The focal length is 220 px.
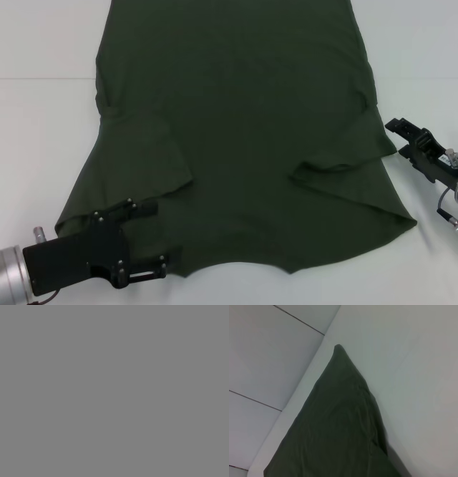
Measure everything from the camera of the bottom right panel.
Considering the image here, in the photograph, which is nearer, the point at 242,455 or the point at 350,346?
the point at 350,346

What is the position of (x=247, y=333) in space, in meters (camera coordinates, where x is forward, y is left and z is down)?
(0.815, 0.367, -0.216)

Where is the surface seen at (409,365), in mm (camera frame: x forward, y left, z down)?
(308, -91, -37)

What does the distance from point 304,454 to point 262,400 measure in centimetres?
52.0

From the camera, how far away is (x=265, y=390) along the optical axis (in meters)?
0.93

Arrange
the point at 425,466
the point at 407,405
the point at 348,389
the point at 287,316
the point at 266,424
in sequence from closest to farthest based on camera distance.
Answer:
the point at 425,466, the point at 407,405, the point at 348,389, the point at 287,316, the point at 266,424

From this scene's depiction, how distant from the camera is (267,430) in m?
1.02

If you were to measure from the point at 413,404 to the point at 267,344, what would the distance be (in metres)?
0.72

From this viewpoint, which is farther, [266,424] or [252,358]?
[266,424]

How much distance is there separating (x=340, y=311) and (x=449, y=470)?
0.73m

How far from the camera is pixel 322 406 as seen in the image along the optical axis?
54.3 cm

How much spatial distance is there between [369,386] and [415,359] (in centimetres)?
10.4

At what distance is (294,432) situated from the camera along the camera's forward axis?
0.66 m

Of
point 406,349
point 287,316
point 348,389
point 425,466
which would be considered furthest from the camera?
point 287,316

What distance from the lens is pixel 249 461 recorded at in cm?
107.6

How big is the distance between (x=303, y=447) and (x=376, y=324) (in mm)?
336

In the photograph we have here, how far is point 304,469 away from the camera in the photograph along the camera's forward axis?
0.48m

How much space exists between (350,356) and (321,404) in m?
0.14

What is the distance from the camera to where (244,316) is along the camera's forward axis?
78.8 centimetres

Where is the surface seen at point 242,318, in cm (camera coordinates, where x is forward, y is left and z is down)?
(78.9, 37.1, -26.3)

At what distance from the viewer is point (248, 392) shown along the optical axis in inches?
36.19

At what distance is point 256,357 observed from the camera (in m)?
0.86

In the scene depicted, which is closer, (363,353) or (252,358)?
(363,353)
